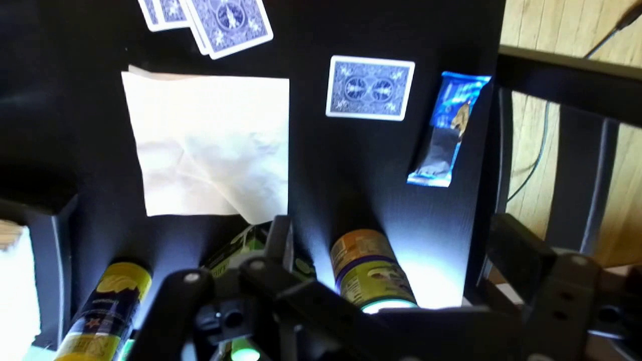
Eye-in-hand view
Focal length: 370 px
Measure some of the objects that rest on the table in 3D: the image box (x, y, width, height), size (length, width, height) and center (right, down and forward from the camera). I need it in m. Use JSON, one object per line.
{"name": "blue snack bar", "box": [407, 72, 84, 115], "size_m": [0.135, 0.049, 0.016], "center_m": [0.140, -0.055, 0.418]}

